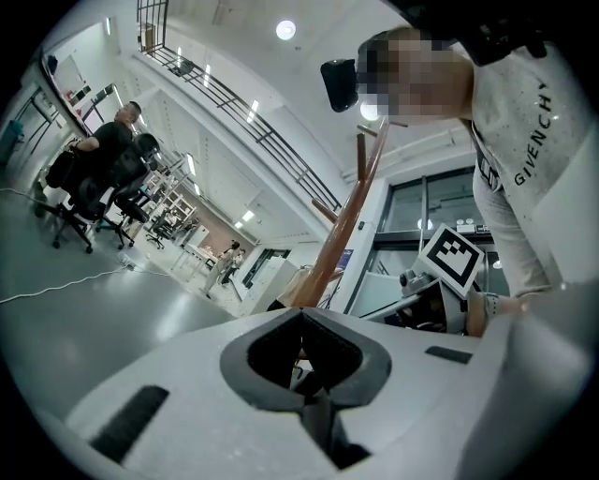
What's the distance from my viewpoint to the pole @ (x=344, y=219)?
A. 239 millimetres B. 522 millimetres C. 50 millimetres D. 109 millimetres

A.

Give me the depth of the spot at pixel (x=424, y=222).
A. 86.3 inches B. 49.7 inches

A.

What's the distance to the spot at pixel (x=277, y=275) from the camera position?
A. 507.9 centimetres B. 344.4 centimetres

B.

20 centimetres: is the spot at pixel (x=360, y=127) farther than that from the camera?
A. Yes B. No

A.

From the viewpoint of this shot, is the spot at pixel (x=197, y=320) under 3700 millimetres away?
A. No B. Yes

B.

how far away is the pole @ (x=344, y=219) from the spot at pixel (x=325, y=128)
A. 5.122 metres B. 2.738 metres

A.

